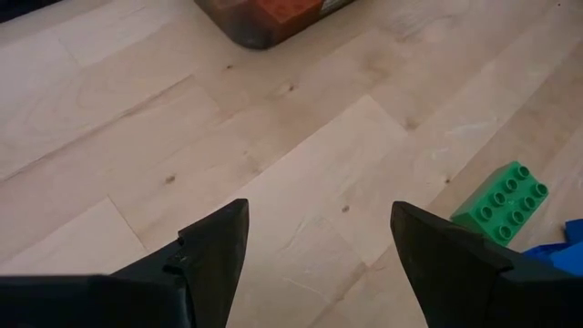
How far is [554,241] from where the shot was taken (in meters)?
0.22

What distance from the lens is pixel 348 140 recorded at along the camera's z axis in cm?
22.7

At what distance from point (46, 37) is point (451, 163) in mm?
326

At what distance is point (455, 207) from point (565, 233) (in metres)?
0.09

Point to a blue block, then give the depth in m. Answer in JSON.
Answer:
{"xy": [567, 246], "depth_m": 0.191}

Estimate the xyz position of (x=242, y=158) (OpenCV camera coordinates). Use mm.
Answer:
(-36, -7, 210)

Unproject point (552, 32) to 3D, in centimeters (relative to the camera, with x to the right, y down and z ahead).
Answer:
(27.4, -14.3, 31.0)

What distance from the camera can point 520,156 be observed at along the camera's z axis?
245mm

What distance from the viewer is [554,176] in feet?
0.80

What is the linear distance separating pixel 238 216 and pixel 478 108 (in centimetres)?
25.3

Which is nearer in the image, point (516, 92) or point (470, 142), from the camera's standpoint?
point (470, 142)

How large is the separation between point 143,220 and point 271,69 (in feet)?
0.49

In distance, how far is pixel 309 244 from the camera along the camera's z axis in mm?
194

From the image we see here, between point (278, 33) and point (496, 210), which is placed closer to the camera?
point (496, 210)

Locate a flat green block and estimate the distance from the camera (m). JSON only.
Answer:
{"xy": [501, 202], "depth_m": 0.204}

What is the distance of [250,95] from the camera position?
23.0 centimetres

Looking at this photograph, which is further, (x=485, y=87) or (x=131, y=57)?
(x=485, y=87)

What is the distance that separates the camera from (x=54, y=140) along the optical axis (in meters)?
0.20

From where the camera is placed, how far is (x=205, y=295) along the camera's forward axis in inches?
2.73
